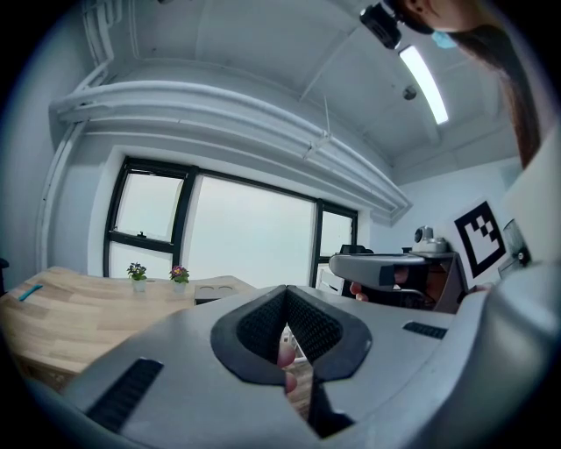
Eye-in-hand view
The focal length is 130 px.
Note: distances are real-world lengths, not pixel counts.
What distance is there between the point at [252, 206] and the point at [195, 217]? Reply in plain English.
I'd say 0.64 meters.
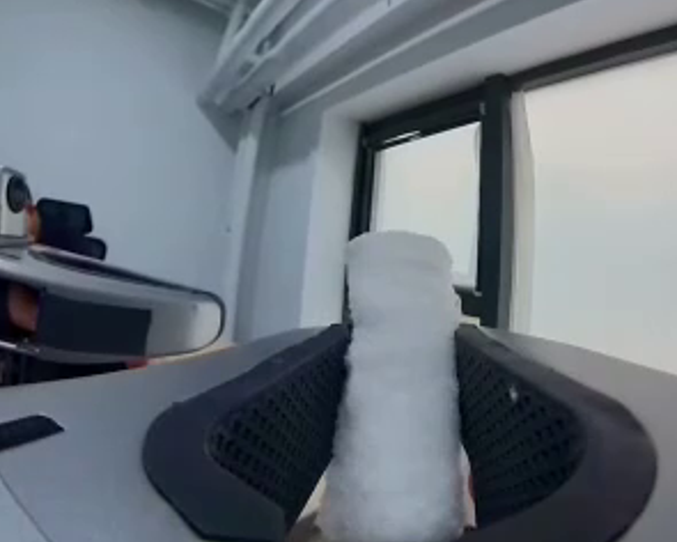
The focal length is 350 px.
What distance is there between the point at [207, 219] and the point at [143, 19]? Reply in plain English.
I'd say 1.53 meters.
